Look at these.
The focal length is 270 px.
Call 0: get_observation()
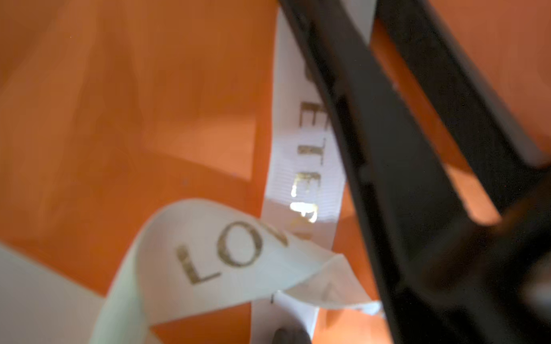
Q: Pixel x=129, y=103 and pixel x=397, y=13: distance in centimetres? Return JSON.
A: {"result_cm": 7.1}
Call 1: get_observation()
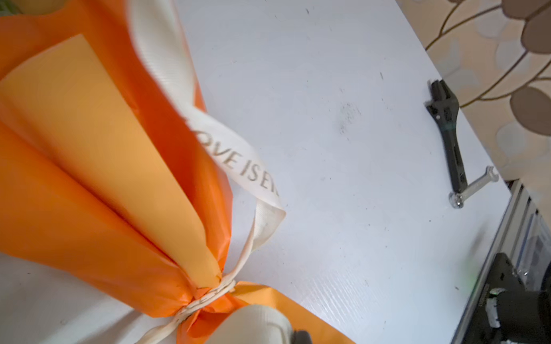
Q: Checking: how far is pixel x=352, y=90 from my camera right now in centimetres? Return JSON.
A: {"result_cm": 37.3}
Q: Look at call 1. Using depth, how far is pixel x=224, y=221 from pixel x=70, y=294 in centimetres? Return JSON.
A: {"result_cm": 11.1}
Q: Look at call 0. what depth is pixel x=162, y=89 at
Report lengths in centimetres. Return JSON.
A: {"result_cm": 6.9}
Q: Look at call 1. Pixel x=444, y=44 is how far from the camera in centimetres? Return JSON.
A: {"result_cm": 53.9}
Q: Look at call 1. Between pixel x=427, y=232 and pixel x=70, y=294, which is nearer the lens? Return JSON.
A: {"result": "pixel x=70, y=294"}
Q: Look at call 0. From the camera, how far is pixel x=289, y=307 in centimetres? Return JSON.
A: {"result_cm": 8.7}
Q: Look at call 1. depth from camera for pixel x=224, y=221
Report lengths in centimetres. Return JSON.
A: {"result_cm": 17.3}
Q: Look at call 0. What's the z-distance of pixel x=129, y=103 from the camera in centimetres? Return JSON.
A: {"result_cm": 6.8}
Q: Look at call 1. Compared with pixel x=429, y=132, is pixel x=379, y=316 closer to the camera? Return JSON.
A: {"result": true}
